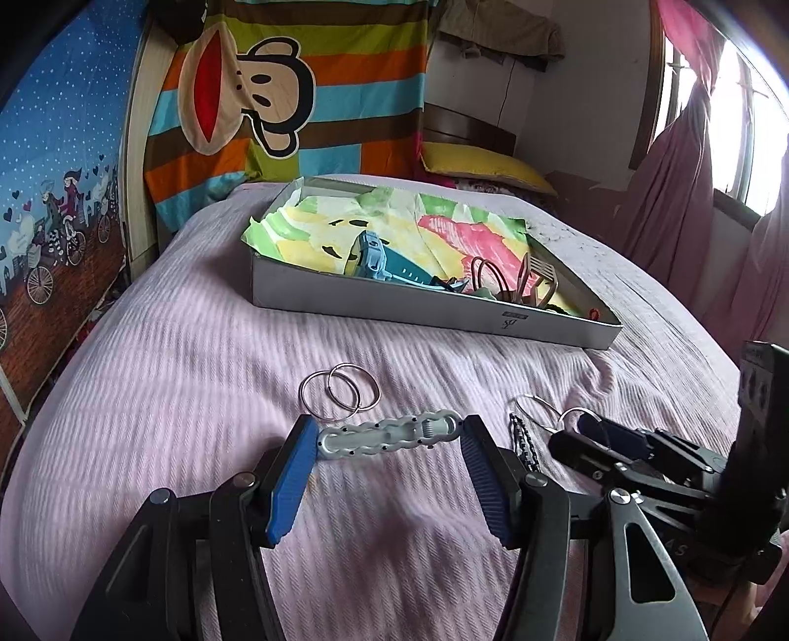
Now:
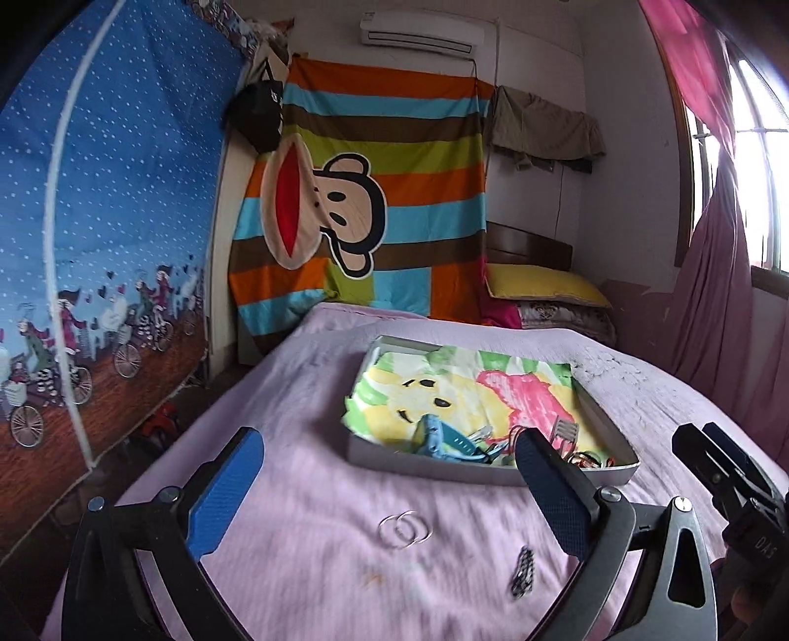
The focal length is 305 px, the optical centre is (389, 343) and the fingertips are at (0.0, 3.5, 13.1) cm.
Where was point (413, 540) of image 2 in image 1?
[355, 407]
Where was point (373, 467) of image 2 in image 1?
[288, 308]
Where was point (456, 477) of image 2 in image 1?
[405, 318]
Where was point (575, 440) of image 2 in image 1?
[553, 280]
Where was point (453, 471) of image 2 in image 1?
[402, 305]
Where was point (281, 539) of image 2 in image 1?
[150, 423]
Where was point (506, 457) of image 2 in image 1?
[471, 292]
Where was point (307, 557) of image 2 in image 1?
[190, 452]
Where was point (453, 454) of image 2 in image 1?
[401, 280]
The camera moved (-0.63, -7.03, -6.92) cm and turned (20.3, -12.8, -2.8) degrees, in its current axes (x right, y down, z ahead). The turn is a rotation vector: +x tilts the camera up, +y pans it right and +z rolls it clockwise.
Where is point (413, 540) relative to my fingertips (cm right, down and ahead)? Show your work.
Same point in image 1: (355, 407)
Lens distortion: too large to triangulate
Depth ≈ 19.6 cm
Right of the camera ≈ 1.8 cm
Down from the camera ≈ 14.9 cm
Offset = (right, down, depth) − fingertips = (1.8, 14.9, 19.6) − (0.0, 3.5, 13.1) = (1.8, 11.4, 6.5) cm
Would closing now pinch that exact spot? no
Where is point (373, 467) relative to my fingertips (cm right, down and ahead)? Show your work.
Same point in image 1: (288, 308)
Lens distortion: too large to triangulate
Depth ≈ 25.7 cm
Right of the camera ≈ -1.5 cm
Down from the camera ≈ 11.1 cm
Offset = (right, down, depth) − fingertips = (-1.5, 11.1, 25.7) − (0.0, 3.5, 13.1) = (-1.5, 7.6, 12.6) cm
Would closing now pinch that exact spot? no
